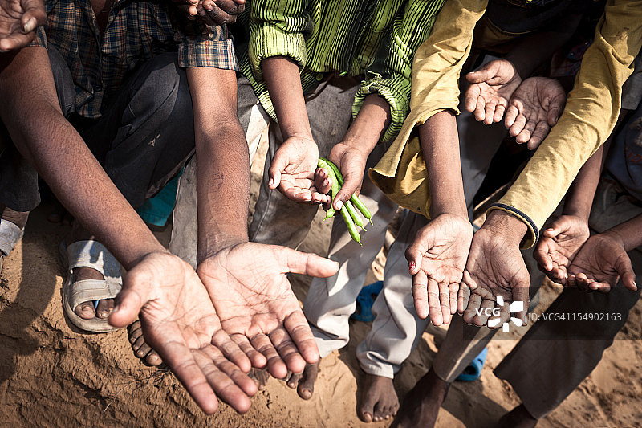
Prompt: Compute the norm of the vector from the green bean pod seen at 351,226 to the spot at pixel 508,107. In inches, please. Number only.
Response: 11.2

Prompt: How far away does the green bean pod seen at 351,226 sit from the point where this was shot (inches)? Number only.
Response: 32.0

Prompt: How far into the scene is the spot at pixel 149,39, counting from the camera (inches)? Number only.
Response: 35.2

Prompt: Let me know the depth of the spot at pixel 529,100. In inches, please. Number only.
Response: 35.5

